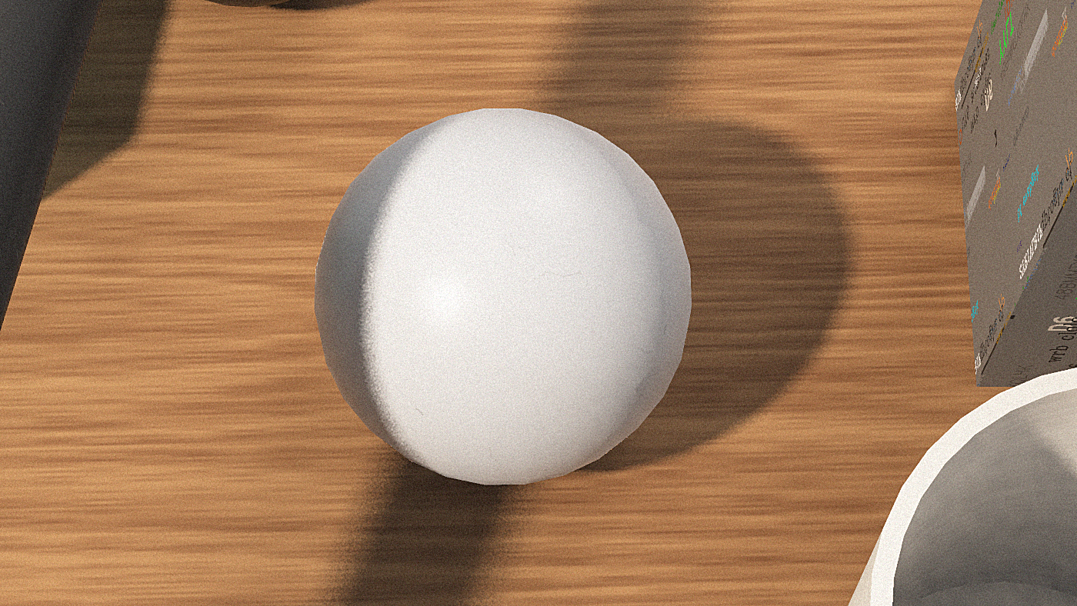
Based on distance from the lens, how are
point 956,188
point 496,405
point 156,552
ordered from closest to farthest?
point 496,405, point 156,552, point 956,188

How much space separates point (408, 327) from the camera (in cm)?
37.7

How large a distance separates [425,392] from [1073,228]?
10.9 centimetres

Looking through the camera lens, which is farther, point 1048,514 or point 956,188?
point 956,188

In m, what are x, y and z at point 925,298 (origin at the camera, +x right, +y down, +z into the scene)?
(0.075, -0.001, 0.443)

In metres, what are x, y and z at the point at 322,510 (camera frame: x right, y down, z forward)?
(-0.040, 0.038, 0.425)

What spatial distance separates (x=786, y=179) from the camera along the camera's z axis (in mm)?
453

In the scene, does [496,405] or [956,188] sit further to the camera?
[956,188]

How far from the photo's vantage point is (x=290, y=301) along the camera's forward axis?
1.450 feet

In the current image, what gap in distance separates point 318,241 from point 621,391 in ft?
0.290

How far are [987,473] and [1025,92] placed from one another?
3.00 inches

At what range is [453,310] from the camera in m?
0.374

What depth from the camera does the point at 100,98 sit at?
460mm

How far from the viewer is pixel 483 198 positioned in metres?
0.377

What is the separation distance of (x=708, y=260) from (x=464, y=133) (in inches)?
2.99

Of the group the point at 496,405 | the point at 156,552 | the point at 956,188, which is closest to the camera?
the point at 496,405

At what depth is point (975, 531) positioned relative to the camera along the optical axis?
0.383 meters

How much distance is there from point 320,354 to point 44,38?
0.134 meters

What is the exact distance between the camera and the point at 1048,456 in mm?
353

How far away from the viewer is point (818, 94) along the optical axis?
0.460 meters

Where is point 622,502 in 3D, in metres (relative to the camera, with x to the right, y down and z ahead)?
(0.016, 0.037, 0.426)

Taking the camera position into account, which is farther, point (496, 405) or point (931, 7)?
point (931, 7)

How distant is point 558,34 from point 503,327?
110 millimetres
